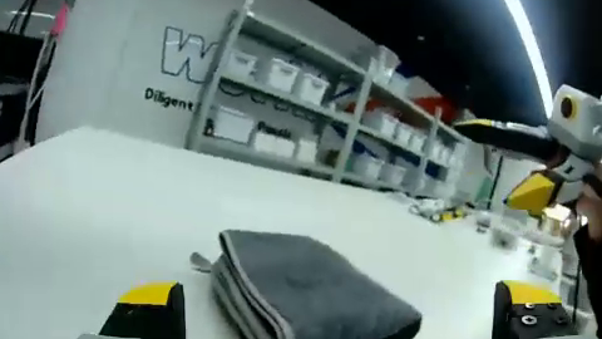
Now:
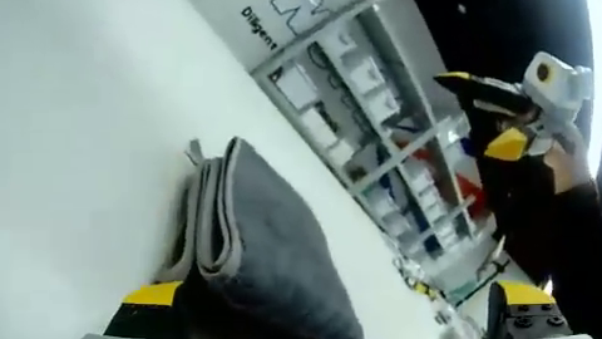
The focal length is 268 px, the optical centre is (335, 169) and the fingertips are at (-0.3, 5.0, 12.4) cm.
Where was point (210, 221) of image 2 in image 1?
[253, 315]
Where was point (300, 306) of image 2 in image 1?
[351, 332]
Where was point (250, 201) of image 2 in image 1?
[267, 277]
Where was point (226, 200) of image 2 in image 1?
[251, 291]
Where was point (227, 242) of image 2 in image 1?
[275, 324]
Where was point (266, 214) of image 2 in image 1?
[285, 276]
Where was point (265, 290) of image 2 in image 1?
out of view
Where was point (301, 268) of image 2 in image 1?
[336, 298]
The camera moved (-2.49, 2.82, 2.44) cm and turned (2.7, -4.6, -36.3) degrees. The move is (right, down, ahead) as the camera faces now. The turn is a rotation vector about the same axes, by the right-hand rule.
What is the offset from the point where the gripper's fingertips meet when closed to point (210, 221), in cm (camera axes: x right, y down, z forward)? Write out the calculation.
In image 1: (253, 315)
Lens distortion: too large to triangulate
Depth ≈ 15.2 cm
Right of the camera ≈ -7.9 cm
Down from the camera ≈ 3.3 cm
Offset = (right, down, depth) − fingertips = (-7.9, 3.3, 15.2) − (-0.3, 5.0, 12.4) = (-7.6, -1.7, 2.8) cm
Would closing now pinch that exact spot? no
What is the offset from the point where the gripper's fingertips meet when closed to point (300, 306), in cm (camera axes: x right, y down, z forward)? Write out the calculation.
In image 1: (351, 332)
Lens distortion: too large to triangulate
Depth ≈ 15.2 cm
Right of the camera ≈ -2.2 cm
Down from the camera ≈ 8.7 cm
Offset = (right, down, depth) − fingertips = (-2.2, 8.7, 15.2) − (-0.3, 5.0, 12.4) = (-1.9, 3.7, 2.8) cm
Would closing now pinch that exact spot? no
